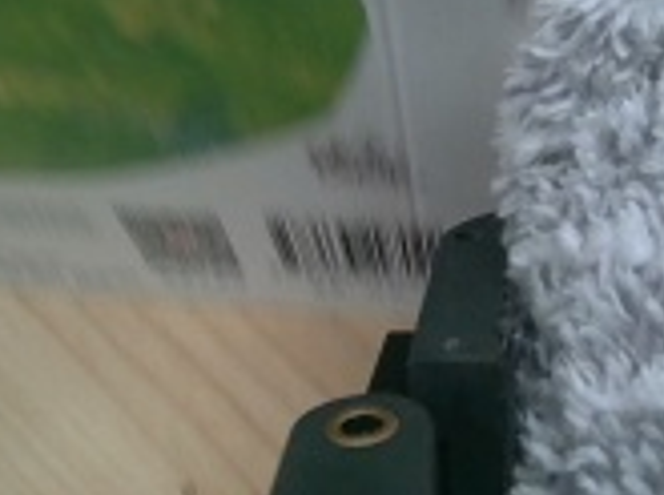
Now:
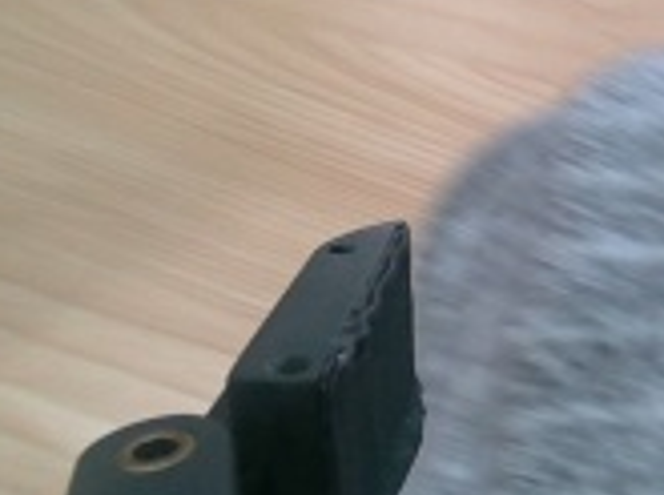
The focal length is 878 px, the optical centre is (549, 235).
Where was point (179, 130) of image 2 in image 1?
out of view
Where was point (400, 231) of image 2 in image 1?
on the gripper
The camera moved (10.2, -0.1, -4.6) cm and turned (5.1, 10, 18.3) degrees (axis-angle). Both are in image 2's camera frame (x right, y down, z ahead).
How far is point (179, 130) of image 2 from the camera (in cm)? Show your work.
Match in image 1: out of view, so can't triangulate
Depth ≈ 22.5 cm
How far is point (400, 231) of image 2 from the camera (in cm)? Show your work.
Match in image 1: it moves with the camera, so can't triangulate
Depth ≈ 9.9 cm
